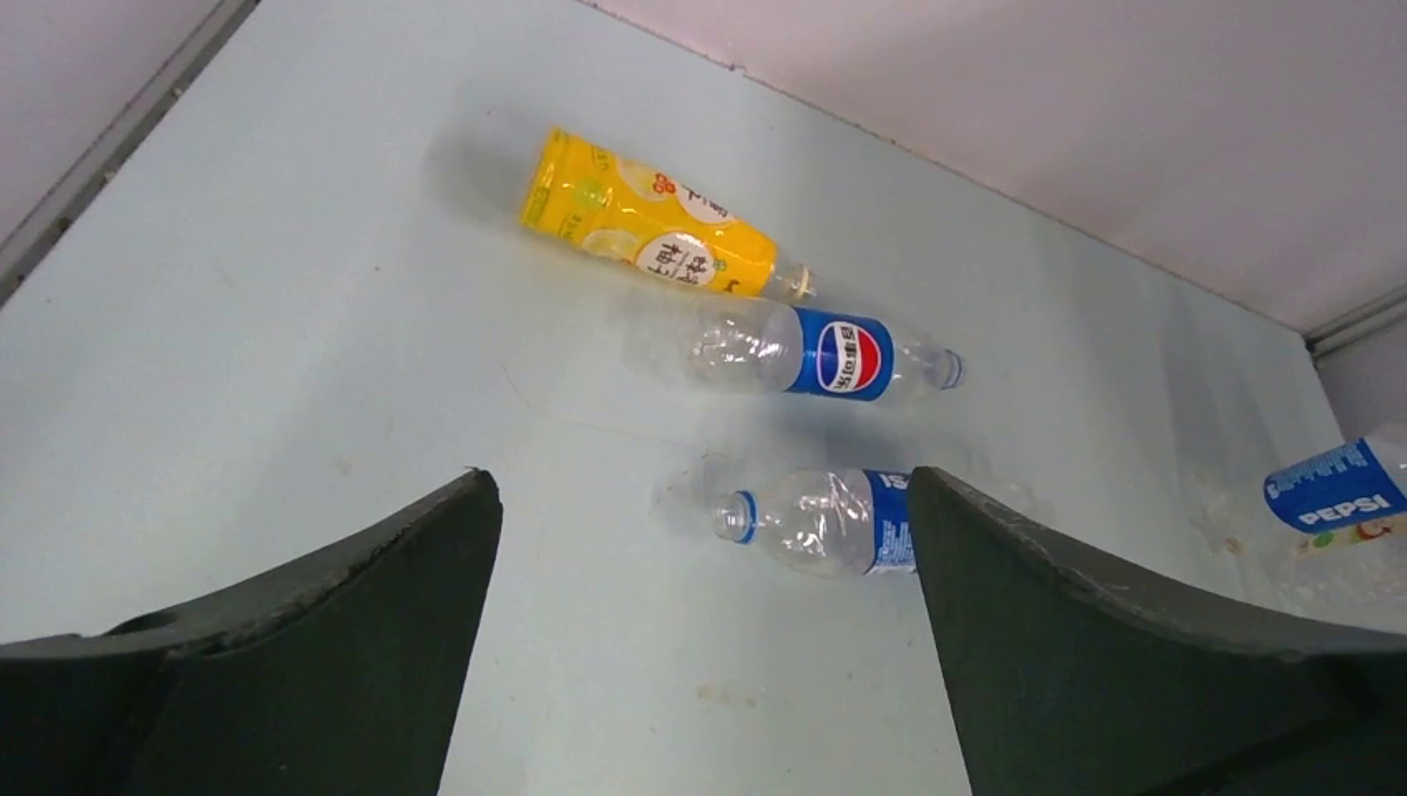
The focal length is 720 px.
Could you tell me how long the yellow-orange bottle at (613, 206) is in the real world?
~208 millimeters
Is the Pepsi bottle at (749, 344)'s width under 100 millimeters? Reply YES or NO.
YES
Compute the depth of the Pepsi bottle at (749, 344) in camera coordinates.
~467 millimeters
